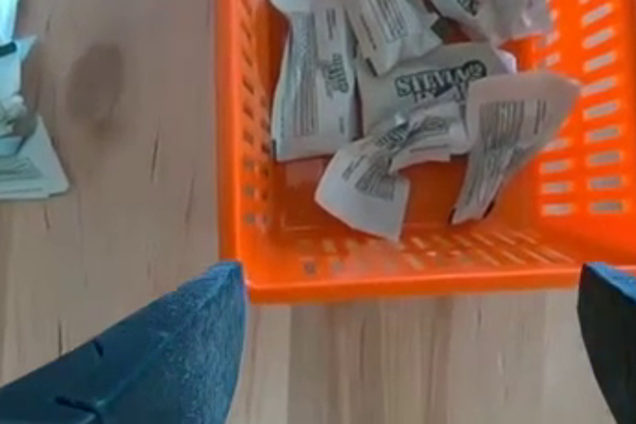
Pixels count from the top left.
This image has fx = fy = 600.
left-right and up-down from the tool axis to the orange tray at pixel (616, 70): Right by 6.1 centimetres, up by 2.6 centimetres.
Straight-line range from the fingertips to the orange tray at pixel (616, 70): 9.7 centimetres.
